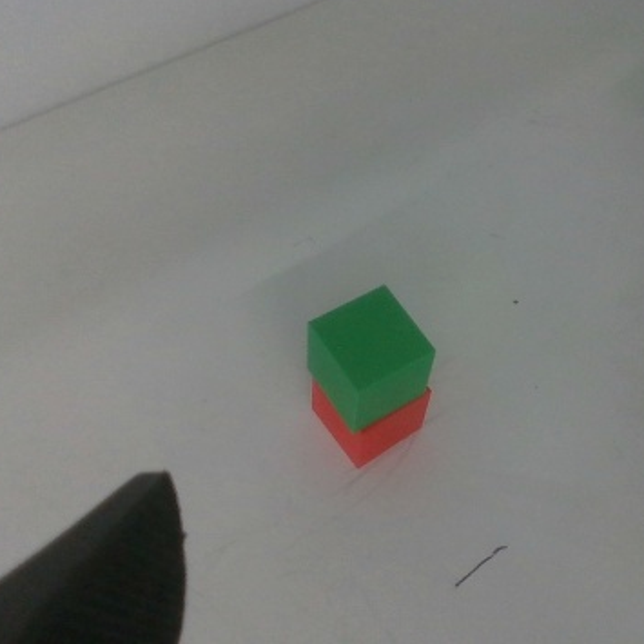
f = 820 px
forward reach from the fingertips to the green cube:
30.1 centimetres
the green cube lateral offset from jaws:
Left 2.4 centimetres
